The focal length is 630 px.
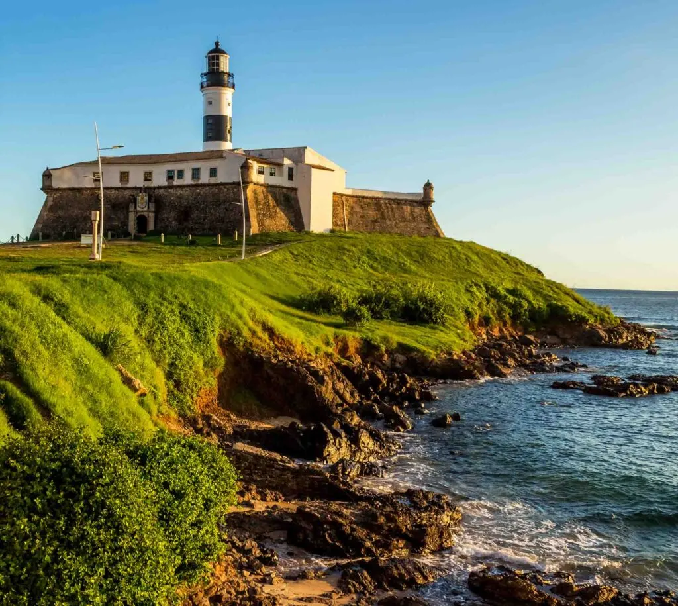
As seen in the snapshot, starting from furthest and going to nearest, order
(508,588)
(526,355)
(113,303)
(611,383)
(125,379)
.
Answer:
1. (526,355)
2. (611,383)
3. (113,303)
4. (125,379)
5. (508,588)

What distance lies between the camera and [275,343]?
38.1m

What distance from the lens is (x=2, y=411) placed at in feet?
63.5

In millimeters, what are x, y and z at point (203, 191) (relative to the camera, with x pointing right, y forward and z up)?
(-16813, 78562, 13895)

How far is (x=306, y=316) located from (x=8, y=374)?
28.4m

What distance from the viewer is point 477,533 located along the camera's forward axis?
21.3 meters

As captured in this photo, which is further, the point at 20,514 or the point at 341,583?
the point at 341,583

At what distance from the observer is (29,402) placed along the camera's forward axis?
2014 cm

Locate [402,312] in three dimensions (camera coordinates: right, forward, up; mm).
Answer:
(5883, 58250, -853)

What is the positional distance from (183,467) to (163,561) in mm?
2635

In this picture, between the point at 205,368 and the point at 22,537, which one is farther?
the point at 205,368

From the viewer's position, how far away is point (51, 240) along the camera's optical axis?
76312mm

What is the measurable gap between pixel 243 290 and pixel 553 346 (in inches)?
1511

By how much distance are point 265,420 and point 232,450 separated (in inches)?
251

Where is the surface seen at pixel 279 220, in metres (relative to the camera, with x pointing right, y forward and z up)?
(-7.54, 79.62, 10.42)

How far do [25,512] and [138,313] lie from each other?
2037cm

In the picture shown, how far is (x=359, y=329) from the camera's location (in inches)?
1909

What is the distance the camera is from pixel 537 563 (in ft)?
63.7

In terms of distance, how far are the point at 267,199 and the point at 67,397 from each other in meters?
60.0

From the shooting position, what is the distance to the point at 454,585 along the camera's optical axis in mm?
17766

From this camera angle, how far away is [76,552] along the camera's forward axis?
39.7 ft

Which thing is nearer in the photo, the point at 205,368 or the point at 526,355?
the point at 205,368

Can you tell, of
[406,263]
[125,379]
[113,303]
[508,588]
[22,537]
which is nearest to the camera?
[22,537]
